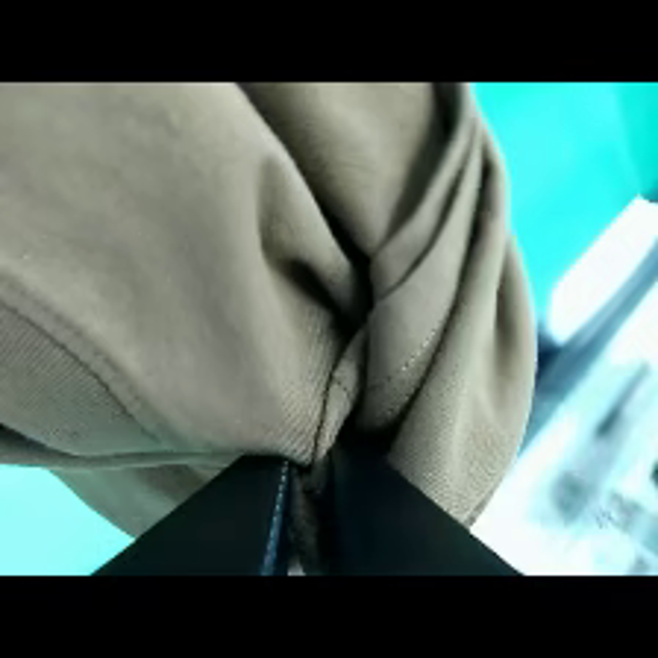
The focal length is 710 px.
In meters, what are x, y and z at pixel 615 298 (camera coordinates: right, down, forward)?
(0.273, -0.037, 0.623)

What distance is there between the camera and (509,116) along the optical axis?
0.502 metres

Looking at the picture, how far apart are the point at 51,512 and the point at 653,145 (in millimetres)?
570

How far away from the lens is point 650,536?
540 mm

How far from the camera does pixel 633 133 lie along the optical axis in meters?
0.599

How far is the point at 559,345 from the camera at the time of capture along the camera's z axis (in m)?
0.581

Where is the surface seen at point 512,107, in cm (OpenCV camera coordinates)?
(14.7, -16.6, 50.2)

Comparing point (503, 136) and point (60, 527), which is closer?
point (60, 527)

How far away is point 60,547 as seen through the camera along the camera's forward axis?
1.157 feet

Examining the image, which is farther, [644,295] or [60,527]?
[644,295]

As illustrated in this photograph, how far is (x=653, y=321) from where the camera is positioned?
25.24 inches

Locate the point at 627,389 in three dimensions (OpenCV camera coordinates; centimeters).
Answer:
(28.2, 4.3, 62.1)

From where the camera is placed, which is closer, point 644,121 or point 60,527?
point 60,527

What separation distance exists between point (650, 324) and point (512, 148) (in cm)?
24.4

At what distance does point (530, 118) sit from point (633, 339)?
23.3cm

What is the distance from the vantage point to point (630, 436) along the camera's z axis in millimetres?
629

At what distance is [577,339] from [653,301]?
0.106m

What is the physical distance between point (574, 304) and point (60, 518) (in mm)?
432

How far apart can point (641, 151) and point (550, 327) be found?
185 millimetres

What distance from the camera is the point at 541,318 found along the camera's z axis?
0.562 m

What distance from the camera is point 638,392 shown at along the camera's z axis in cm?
63.8
